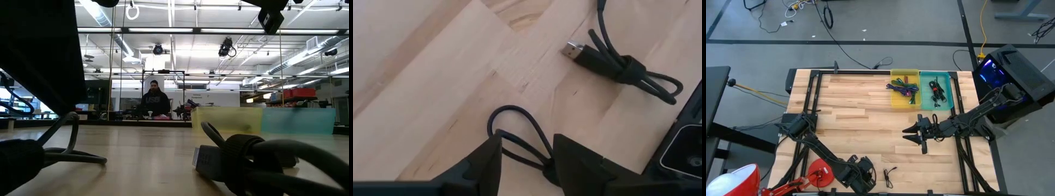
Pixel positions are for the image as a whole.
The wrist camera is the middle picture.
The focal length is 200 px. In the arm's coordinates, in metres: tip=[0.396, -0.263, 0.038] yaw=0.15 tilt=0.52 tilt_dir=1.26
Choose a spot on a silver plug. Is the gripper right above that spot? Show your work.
Silver plug: pixel (575, 49)
Where the gripper would land: (515, 141)
Gap right in the image: about 0.045 m
Gap up in the image: about 0.069 m
Image right, in the arm's axes = (cos(yaw), sin(yaw)) = (cos(0.15), sin(0.15)) = (0.989, 0.149)
Image up, in the arm's axes = (-sin(yaw), cos(yaw)) = (-0.149, 0.989)
Move = gap right * image right + gap up * image up = 0.045 * (0.989, 0.149) + 0.069 * (-0.149, 0.989) = (0.034, 0.075) m
Target = tip + move = (0.396, -0.263) + (0.034, 0.075) = (0.430, -0.188) m
Distance to move = sqrt(0.034^2 + 0.075^2) = 0.082 m
Lined up (within 0.02 m)? 0.082 >= 0.02, so no
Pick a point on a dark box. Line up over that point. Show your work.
Dark box: pixel (684, 144)
Where the gripper would land: (515, 141)
Gap right in the image: about 0.128 m
Gap up in the image: about -0.003 m
Image right, in the arm's axes = (cos(yaw), sin(yaw)) = (cos(0.15), sin(0.15)) = (0.989, 0.149)
Image up, in the arm's axes = (-sin(yaw), cos(yaw)) = (-0.149, 0.989)
Move = gap right * image right + gap up * image up = 0.128 * (0.989, 0.149) + (-0.003) * (-0.149, 0.989) = (0.127, 0.016) m
Target = tip + move = (0.396, -0.263) + (0.127, 0.016) = (0.523, -0.247) m
Distance to move = sqrt(0.127^2 + 0.016^2) = 0.128 m
Lined up before the move (within 0.02 m)? 0.128 >= 0.02, so no
